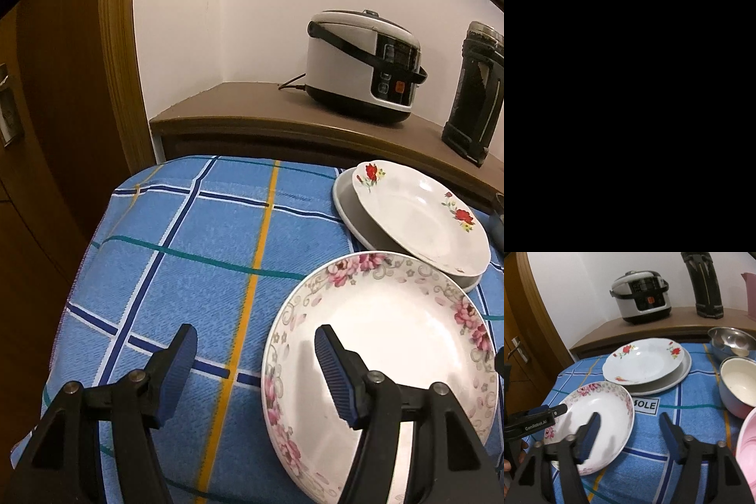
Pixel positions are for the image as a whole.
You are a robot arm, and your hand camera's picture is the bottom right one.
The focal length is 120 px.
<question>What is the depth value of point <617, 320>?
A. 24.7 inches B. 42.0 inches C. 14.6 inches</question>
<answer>A</answer>
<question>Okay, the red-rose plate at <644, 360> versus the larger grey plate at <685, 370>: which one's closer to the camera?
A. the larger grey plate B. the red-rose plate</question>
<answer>A</answer>
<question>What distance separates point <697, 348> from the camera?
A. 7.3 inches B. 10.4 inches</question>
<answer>B</answer>
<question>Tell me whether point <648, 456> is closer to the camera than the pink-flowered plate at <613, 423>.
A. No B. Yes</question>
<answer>B</answer>
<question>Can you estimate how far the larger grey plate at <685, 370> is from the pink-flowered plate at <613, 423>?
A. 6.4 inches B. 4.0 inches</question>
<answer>A</answer>
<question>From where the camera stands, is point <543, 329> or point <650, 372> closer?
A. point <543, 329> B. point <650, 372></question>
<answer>B</answer>
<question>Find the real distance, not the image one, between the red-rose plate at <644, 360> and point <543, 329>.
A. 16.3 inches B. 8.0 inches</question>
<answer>A</answer>
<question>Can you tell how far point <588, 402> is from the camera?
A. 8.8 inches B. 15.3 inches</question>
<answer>A</answer>
